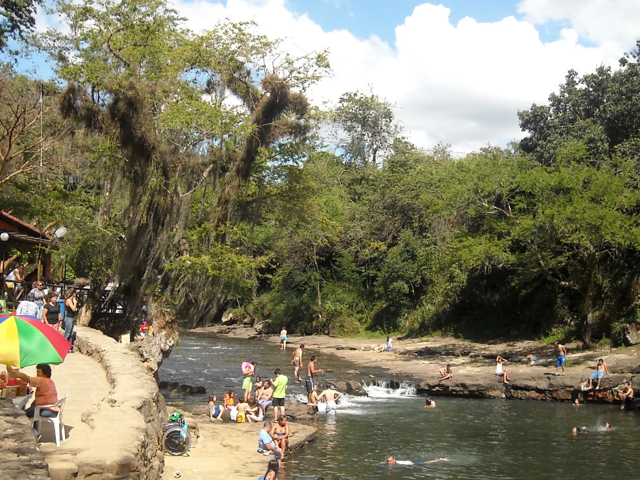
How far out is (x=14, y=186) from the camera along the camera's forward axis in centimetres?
2787

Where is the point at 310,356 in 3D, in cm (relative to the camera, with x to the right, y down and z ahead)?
(-46, 583, 3583)

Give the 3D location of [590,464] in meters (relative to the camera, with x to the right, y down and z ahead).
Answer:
(6.00, 4.97, 15.89)

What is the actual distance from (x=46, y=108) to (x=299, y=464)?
2219cm

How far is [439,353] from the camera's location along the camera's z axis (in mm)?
35024

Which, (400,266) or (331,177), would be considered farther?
(331,177)

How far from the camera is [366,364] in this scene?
33.4m

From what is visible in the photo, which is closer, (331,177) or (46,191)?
(46,191)

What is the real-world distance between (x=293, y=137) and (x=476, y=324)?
18.3 metres

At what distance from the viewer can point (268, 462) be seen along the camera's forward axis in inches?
569

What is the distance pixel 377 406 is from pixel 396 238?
25.3 m

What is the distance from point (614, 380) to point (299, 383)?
1112 centimetres

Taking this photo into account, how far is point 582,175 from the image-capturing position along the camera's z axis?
30.3 m

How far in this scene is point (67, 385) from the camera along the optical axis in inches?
536

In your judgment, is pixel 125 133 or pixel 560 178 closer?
pixel 125 133

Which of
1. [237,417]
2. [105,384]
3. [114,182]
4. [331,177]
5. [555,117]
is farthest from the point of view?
[331,177]

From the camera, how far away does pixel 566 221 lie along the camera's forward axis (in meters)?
29.1

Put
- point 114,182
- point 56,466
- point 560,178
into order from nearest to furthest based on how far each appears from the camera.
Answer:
point 56,466 → point 114,182 → point 560,178

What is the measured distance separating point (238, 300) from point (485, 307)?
740 inches

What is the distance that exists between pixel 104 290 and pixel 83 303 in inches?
41.9

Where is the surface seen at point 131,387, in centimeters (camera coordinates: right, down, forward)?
(-335, 262, 1278)

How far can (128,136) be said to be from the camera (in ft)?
74.2

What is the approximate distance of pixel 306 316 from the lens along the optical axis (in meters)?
48.0
